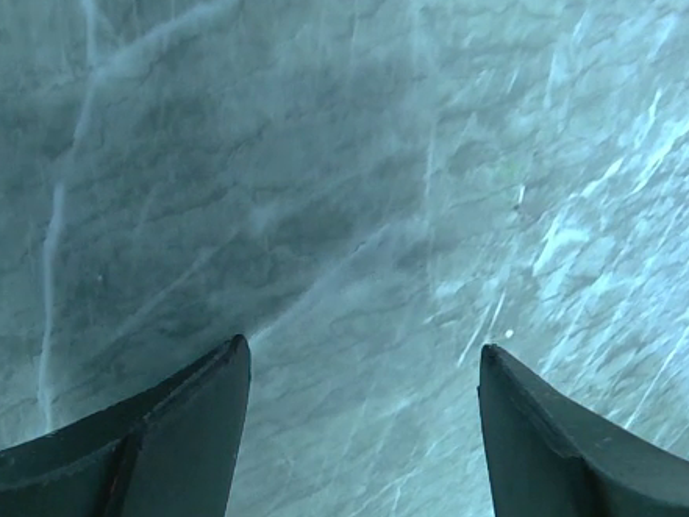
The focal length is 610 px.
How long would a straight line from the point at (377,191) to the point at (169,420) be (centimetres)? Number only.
7.8
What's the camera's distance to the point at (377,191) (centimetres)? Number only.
15.3
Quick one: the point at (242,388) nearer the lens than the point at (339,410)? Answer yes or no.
yes
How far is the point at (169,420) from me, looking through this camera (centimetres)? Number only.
9.8
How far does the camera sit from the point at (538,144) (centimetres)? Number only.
17.4
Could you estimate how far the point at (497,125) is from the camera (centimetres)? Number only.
16.2
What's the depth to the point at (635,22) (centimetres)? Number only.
16.9
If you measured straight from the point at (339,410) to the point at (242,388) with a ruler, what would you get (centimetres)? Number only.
5.1
